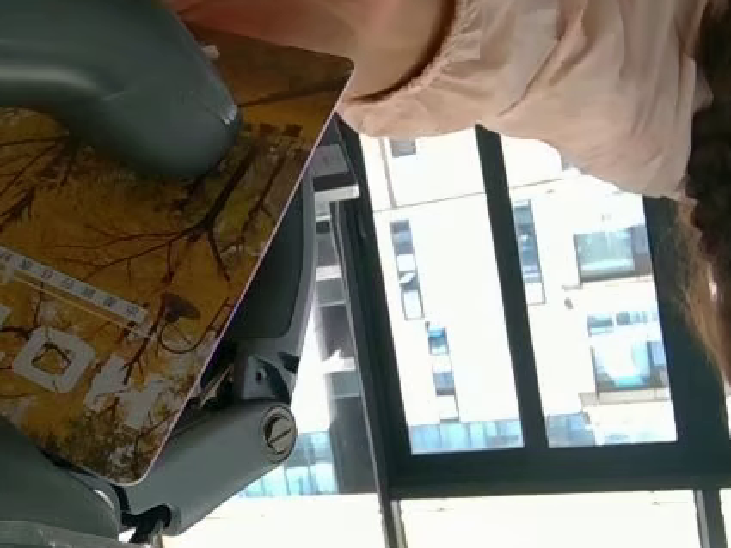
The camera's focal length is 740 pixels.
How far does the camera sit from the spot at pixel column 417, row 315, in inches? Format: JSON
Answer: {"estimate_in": 138.3}
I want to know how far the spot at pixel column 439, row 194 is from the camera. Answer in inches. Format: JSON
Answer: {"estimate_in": 136.6}
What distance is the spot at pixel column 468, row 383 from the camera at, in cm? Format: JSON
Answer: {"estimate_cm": 349.3}
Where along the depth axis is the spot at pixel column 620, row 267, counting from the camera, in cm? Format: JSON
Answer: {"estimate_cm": 337.2}
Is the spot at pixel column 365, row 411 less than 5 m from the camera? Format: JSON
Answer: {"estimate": true}
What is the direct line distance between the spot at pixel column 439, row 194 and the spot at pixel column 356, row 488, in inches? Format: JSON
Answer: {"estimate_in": 57.5}
